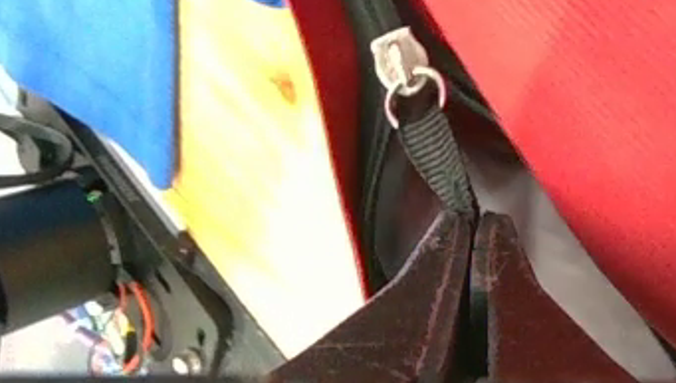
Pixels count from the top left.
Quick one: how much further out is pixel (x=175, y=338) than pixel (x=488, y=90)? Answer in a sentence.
The distance from the camera to pixel (x=175, y=338) exceeds that to pixel (x=488, y=90) by 265 mm.
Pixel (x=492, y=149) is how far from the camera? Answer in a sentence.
From the viewpoint of this photo, pixel (x=492, y=149) is 174 mm away.
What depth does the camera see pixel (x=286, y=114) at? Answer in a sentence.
By my estimate, pixel (x=286, y=114) is 321 mm from the camera.
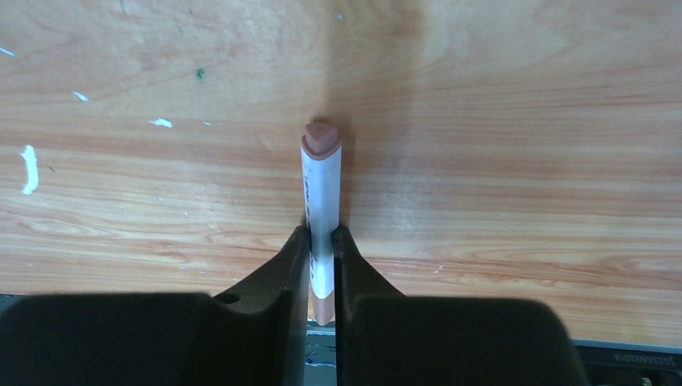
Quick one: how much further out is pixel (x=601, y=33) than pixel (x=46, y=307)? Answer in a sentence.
The distance from the camera to pixel (x=601, y=33) exceeds that to pixel (x=46, y=307) by 55 mm.
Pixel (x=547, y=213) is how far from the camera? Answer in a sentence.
From the viewpoint of this photo, pixel (x=547, y=213) is 133 mm away.
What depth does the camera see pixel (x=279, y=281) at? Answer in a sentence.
By my estimate, pixel (x=279, y=281) is 87 mm from the camera.
